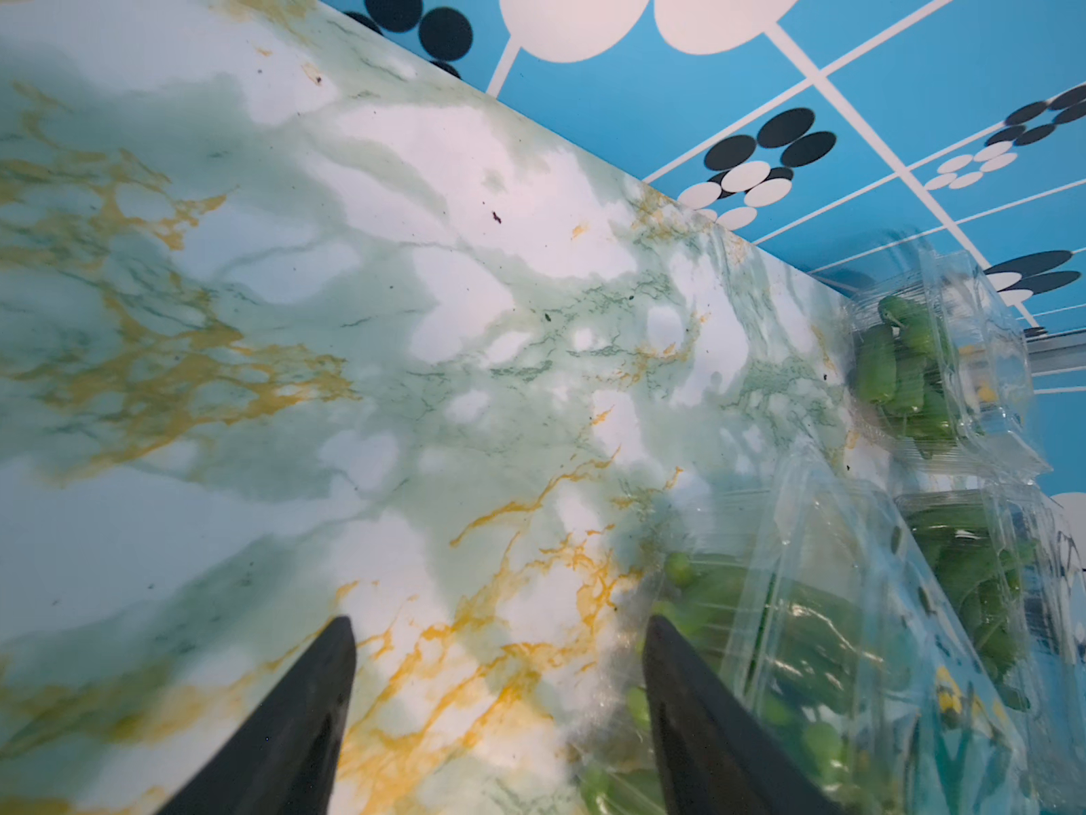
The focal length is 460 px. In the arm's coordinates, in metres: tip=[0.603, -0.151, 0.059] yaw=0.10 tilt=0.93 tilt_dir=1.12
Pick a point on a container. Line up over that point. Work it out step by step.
Container: at (941, 369)
Spot straight below the gripper: (406, 611)
Gap right in the picture ≈ 0.372 m
Gap up in the picture ≈ 0.119 m
Picture right, in the arm's axes = (cos(yaw), sin(yaw)) = (cos(0.10), sin(0.10)) = (0.995, 0.100)
Picture up, in the arm's axes = (-sin(yaw), cos(yaw)) = (-0.100, 0.995)
Move = gap right · picture right + gap up · picture up = 0.372 · (0.995, 0.100) + 0.119 · (-0.100, 0.995) = (0.358, 0.156) m
Goal = tip + move = (0.603, -0.151) + (0.358, 0.156) = (0.961, 0.005) m
Length of the move = √(0.358² + 0.156²) = 0.391 m
Already lined up (within 0.02 m)? 0.391 ≥ 0.02, so no
